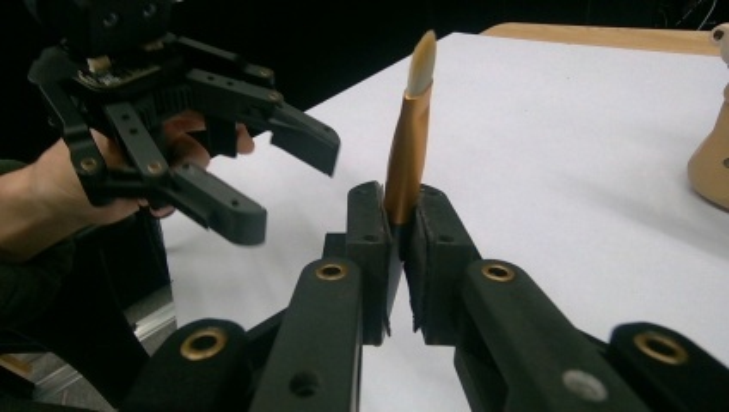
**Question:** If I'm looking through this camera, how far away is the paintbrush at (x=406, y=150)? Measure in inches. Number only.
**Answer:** 3.5

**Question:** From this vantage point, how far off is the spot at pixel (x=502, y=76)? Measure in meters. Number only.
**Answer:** 0.424

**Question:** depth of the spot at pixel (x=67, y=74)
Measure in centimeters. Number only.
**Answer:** 16.2

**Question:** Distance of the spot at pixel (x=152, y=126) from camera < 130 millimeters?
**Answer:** nope

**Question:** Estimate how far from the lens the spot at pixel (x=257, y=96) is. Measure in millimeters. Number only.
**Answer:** 185

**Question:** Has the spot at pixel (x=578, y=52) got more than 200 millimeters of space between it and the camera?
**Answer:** yep

